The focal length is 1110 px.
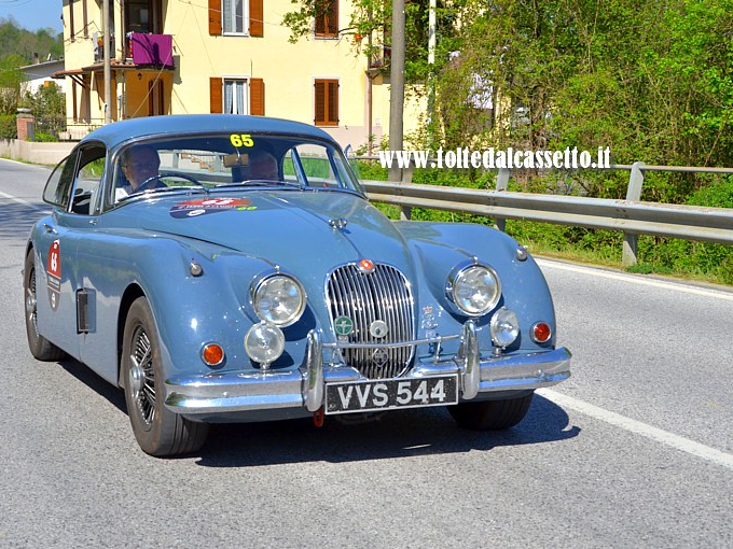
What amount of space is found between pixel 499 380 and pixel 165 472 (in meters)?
1.59

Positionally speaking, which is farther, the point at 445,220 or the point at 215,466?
the point at 445,220

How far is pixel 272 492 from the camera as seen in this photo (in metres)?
4.70

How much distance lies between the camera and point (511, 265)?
5.66m

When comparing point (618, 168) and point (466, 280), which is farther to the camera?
point (618, 168)

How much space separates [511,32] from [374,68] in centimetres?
2246

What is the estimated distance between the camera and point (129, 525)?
429cm

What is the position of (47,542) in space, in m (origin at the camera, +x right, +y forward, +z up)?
(-1.18, 4.11, -0.99)

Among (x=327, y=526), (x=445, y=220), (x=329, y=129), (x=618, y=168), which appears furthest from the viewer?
(x=329, y=129)

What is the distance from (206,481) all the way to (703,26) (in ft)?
40.5

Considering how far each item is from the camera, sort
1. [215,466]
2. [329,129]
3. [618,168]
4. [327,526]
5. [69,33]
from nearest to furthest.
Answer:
[327,526] → [215,466] → [618,168] → [329,129] → [69,33]

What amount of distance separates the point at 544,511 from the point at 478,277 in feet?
4.33

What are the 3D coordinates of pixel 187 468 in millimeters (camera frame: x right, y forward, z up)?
(-818, 5060, -887)

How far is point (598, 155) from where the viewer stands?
54.1 ft

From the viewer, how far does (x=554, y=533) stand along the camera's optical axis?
420 centimetres

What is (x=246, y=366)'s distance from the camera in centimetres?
486

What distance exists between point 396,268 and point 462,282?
1.10 feet

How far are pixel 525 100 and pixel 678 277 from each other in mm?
8183

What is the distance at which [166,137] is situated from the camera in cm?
651

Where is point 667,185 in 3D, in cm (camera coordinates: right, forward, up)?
(407, 1503, 120)

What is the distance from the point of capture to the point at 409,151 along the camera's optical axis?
2257 centimetres

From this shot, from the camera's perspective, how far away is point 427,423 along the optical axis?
5874 mm

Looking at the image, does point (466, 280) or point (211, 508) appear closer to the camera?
point (211, 508)
